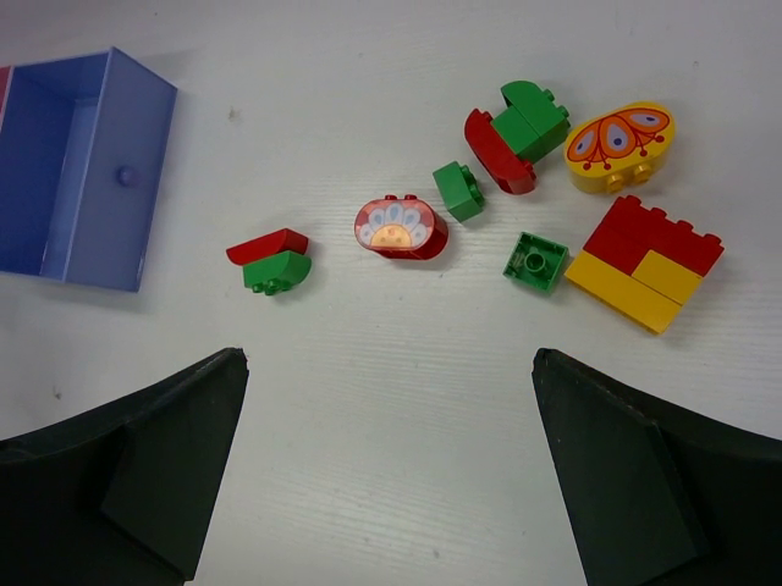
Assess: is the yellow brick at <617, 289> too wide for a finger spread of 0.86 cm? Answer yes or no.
yes

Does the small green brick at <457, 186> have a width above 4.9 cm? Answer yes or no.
no

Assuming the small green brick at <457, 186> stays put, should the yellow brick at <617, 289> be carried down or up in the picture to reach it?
up

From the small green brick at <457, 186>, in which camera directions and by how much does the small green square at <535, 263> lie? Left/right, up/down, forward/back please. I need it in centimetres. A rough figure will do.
5 cm to the right, 5 cm down, 1 cm back

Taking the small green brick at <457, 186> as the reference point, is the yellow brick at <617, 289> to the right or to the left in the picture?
right

